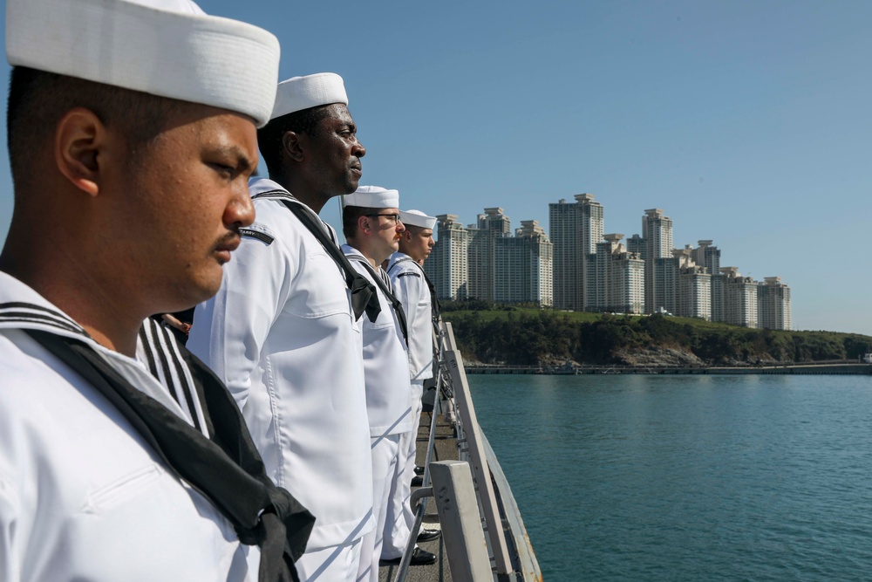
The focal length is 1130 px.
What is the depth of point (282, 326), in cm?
305.6
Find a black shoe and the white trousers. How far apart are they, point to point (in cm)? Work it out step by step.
Black shoe: pixel (415, 558), depth ≈ 467.3 cm
White trousers: pixel (404, 485), depth ≈ 497.0 cm
Gap across the image ≈ 25.7 cm
Depth gap = 497.0 - 467.3 = 29.7 cm
Total distance = √(gap across the image² + depth gap²) = √(25.7² + 29.7²) = 39.3 cm
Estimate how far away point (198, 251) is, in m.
2.302
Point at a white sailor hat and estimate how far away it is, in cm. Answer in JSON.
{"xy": [309, 92], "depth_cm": 346.1}
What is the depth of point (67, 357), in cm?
217.8
